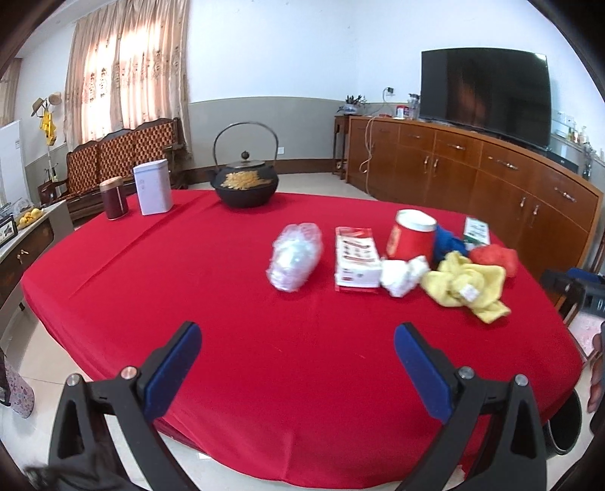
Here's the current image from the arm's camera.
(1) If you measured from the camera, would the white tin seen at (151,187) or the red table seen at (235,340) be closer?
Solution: red table
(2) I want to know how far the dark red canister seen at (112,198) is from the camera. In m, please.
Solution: 0.451
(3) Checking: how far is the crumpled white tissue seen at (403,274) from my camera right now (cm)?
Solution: 24.0
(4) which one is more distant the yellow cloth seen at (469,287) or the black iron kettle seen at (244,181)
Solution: black iron kettle
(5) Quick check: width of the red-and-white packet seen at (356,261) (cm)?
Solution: 5.5
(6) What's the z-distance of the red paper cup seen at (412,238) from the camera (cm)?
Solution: 25.9
